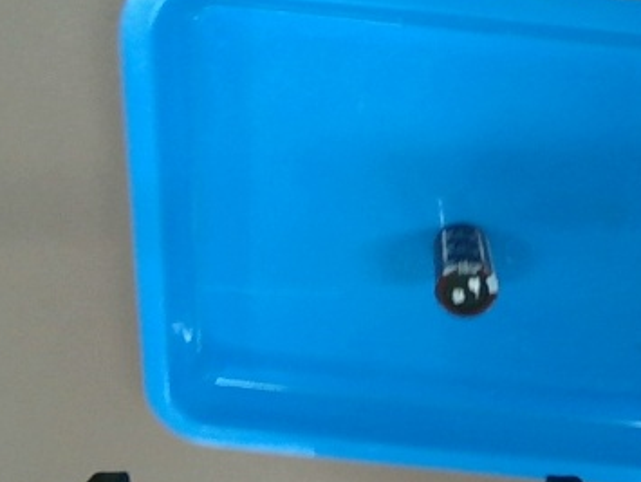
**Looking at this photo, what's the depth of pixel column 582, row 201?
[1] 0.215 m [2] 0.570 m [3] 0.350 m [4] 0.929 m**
3

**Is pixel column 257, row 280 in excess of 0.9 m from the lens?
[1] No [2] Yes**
1

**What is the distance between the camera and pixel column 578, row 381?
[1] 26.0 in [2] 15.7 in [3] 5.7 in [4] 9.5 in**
2

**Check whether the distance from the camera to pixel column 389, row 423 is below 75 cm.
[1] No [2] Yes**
2

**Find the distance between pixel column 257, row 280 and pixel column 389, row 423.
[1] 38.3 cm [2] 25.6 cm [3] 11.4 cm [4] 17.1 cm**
3

